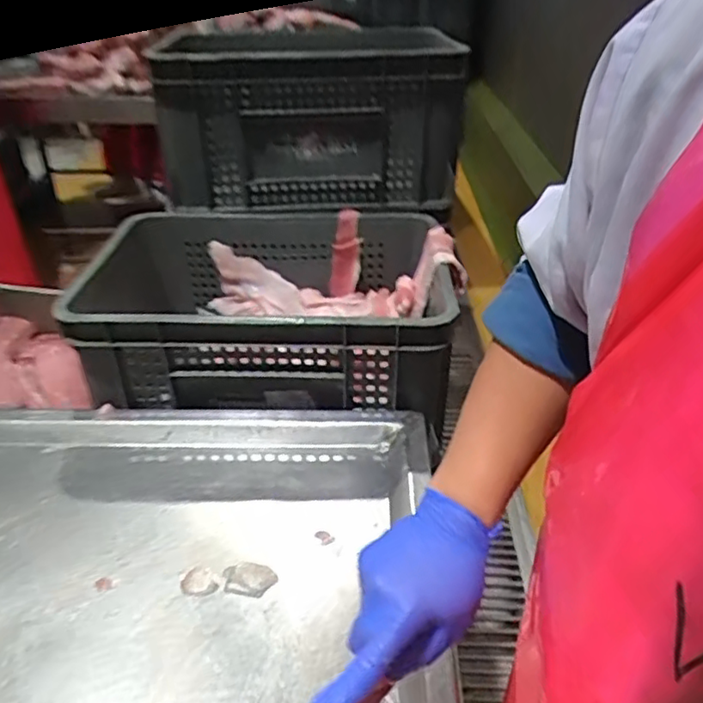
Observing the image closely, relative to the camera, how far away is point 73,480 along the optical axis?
761mm

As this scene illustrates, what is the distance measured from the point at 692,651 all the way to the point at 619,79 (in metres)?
0.278

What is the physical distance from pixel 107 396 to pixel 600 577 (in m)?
0.705

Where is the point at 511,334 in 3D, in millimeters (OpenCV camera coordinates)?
(124, -13, 481)

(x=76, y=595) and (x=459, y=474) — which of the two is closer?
(x=459, y=474)

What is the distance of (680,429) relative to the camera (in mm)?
249

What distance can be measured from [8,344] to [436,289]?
3.657 feet

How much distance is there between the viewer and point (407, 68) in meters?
1.044

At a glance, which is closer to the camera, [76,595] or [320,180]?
[76,595]

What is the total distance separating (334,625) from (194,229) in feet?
2.292

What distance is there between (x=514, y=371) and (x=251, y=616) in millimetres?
357

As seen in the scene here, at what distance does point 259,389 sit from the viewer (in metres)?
0.843

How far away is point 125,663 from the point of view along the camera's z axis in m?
0.574

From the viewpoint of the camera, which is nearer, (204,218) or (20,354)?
(204,218)

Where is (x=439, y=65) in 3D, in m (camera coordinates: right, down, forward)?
(0.145, -0.469, 1.024)

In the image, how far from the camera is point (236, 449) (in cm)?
79.7

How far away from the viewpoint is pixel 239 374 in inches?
32.74

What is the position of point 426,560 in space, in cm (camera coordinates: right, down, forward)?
(5.3, 14.6, 43.6)

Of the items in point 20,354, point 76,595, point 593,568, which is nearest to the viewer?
point 593,568

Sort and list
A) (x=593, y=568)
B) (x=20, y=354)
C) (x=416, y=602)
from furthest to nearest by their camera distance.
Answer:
(x=20, y=354) → (x=416, y=602) → (x=593, y=568)

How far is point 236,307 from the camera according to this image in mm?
1145

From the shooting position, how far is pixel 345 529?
0.700 metres

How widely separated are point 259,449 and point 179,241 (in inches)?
16.69
